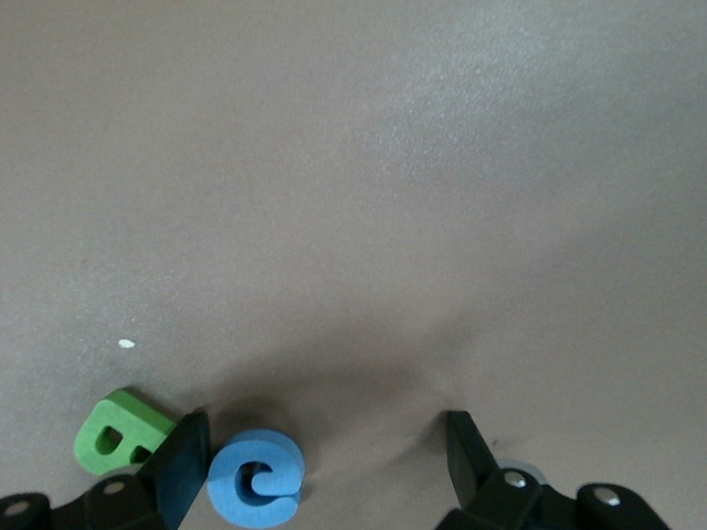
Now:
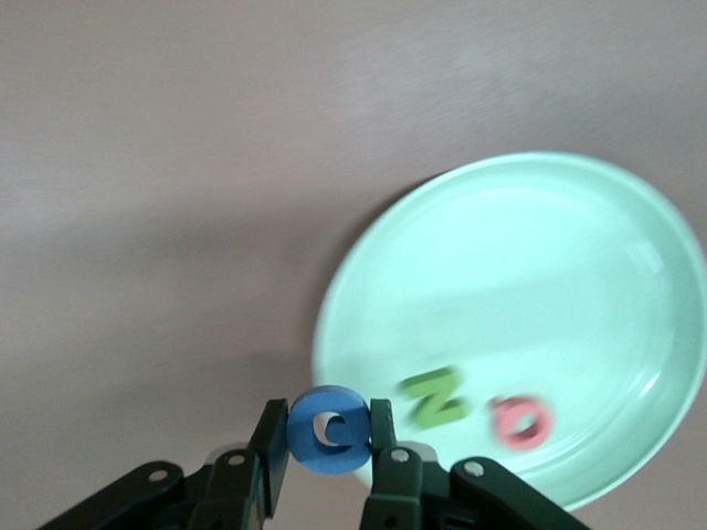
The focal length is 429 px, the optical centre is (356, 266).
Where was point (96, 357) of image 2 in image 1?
[635, 23]
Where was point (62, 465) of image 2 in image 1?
[609, 243]
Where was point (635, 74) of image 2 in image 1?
out of view
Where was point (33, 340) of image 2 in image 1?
[535, 24]
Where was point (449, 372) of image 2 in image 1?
out of view
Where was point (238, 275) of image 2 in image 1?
out of view
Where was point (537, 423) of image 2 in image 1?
out of view
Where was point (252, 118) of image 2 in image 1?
out of view
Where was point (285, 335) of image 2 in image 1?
out of view
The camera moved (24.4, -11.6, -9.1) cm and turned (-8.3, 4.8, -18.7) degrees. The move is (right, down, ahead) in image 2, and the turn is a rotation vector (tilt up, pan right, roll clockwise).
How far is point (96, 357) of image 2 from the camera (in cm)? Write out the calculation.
In image 1: (635, 23)
Lens distortion: small
Corrected for the turn = (635, 23) rotated by (8.3, -4.8, 18.7) degrees = (679, 55)
Parallax in x = 679 - 96 = 583 px
Pixels from centre = 679 - 356 = 323 px
Depth = (focal length · move right - pixels from centre · move ahead) / parallax = (429 · 24.4 - 323 · (-9.1)) / 583 = (10467.6 - (-2939.3)) / 583 = 13406.9 / 583 = 23.0 cm
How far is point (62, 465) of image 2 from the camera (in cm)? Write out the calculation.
In image 1: (609, 243)
Lens distortion: small
Corrected for the turn = (609, 243) rotated by (8.3, -4.8, 18.7) degrees = (568, 257)
Parallax in x = 568 - 62 = 506 px
Pixels from centre = 568 - 356 = 212 px
Depth = (focal length · move right - pixels from centre · move ahead) / parallax = (429 · 24.4 - 212 · (-9.1)) / 506 = (10467.6 - (-1929.2)) / 506 = 12396.8 / 506 = 24.5 cm
